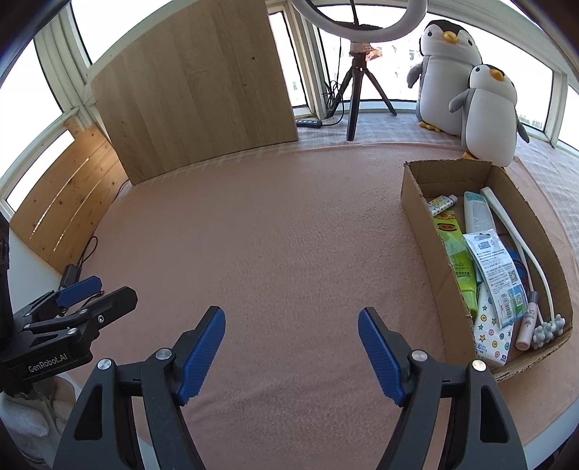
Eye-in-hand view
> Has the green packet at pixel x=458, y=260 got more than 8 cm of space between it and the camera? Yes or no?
yes
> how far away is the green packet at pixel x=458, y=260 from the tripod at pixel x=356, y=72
40 cm
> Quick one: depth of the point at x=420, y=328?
19 cm
